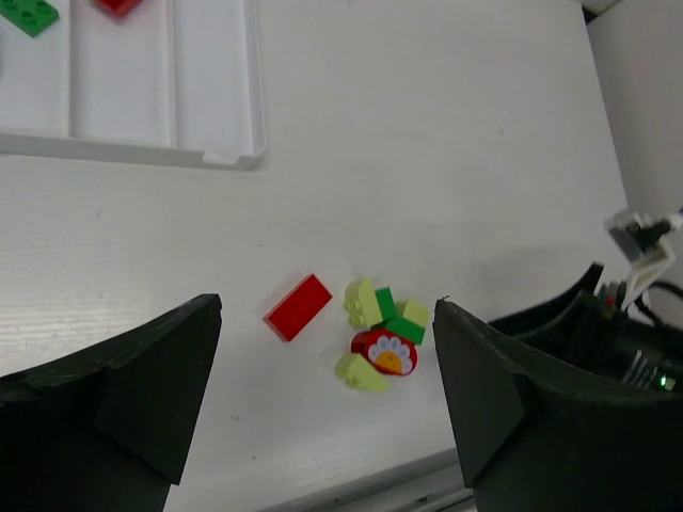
[request] Explaining to a person looking back at the camera: is the green lego at pixel 32,20 on their left or right relative to the green brick at pixel 387,308?
A: right B: left
[reply] A: right
[request] If I nudge the green lego at pixel 32,20 away from the green brick at pixel 387,308, which way does it travel in the photo, right or left?
A: right B: left
[reply] B: left
[request] If the hand sits mid-frame, which side of it, left or right, has less room to spare because of the white tray at pixel 157,88?
A: right B: left
[reply] B: left
